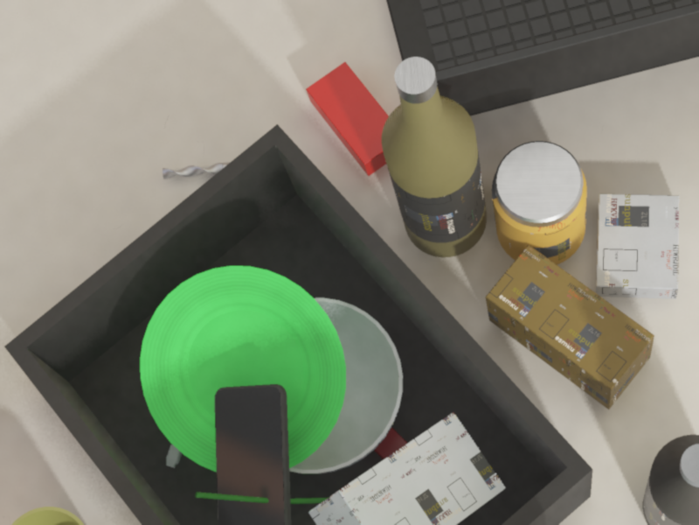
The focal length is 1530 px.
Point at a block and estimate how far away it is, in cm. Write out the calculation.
Location: (351, 115)
Endpoints: (335, 134), (377, 102)
Span in pixels = sqrt((377 - 335)**2 + (134 - 102)**2) = 53 px
Physical span ~ 4.9 cm
Distance = focal length * physical span / span in pixels = 1530 * 4.9 / 53 = 141.5 cm
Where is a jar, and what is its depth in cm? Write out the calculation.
Location: (540, 201)
Endpoints: (537, 250), (540, 141)
Span in pixels = sqrt((540 - 537)**2 + (250 - 141)**2) = 109 px
Physical span ~ 9.6 cm
Distance = focal length * physical span / span in pixels = 1530 * 9.6 / 109 = 134.8 cm
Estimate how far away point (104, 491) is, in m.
1.368
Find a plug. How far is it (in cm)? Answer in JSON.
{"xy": [173, 457], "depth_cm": 135.8}
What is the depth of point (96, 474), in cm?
137.3
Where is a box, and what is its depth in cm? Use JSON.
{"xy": [418, 484], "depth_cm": 120.4}
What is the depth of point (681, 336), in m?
1.343
